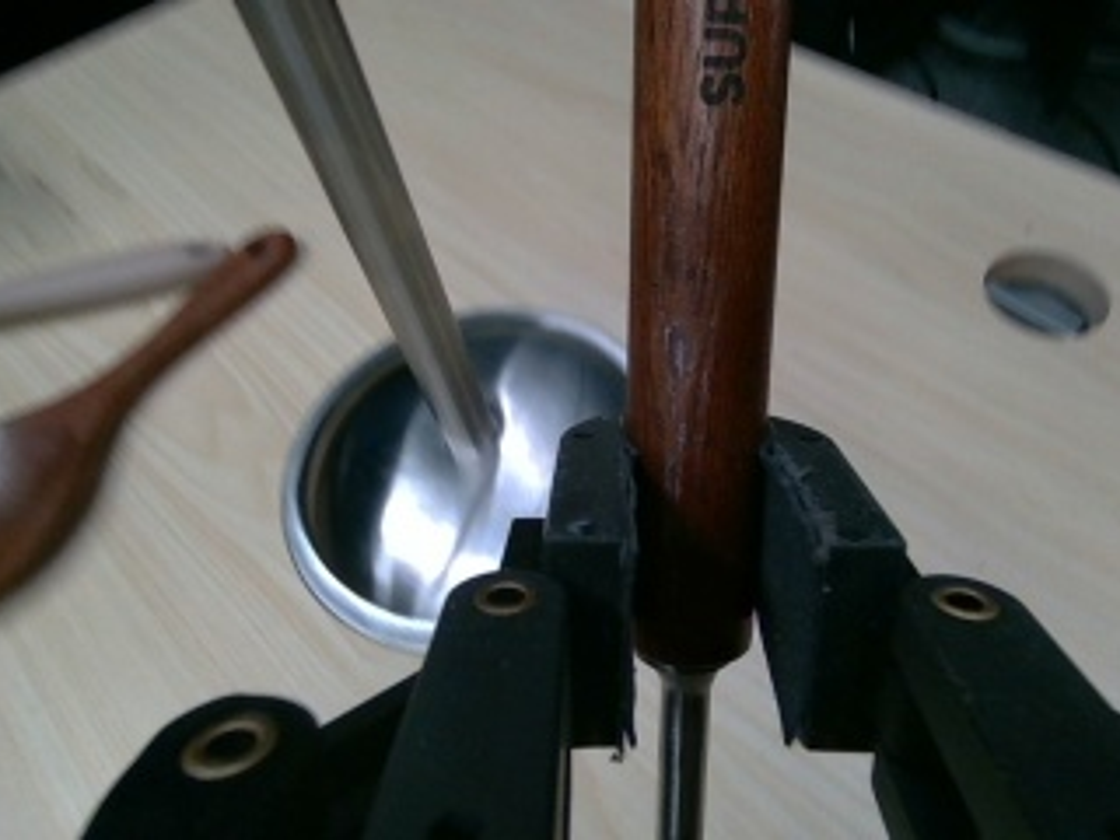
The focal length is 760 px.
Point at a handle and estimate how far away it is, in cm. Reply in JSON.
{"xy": [712, 43], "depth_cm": 7.6}
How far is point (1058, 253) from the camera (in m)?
0.317
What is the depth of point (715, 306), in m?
0.081
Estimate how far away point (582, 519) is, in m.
0.073
